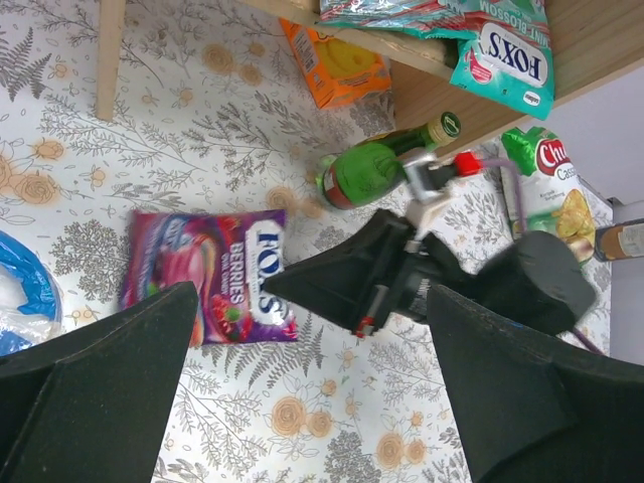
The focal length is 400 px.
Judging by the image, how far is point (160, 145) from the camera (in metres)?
0.407

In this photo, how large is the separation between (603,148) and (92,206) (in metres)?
0.866

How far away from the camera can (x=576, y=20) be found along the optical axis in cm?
36.1

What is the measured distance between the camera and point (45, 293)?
0.242m

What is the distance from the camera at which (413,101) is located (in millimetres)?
549

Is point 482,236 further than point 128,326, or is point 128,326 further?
point 482,236

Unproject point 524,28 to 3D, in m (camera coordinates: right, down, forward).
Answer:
(0.184, -0.189, 0.341)

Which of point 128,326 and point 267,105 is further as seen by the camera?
point 267,105

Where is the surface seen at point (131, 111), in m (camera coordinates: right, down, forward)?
(-0.186, -0.136, 0.399)

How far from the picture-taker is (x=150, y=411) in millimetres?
110

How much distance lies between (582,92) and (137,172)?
0.431 m

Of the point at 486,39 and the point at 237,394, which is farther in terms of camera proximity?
the point at 237,394

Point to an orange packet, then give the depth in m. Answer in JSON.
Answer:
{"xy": [337, 65], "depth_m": 0.494}

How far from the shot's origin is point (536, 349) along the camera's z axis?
8.3 centimetres

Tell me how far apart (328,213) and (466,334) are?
1.277 ft

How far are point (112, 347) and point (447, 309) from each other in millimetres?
97

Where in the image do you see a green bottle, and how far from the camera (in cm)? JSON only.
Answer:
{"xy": [367, 171], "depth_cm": 41.8}

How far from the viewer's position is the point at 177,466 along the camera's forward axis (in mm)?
360

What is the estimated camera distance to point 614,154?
75.4cm
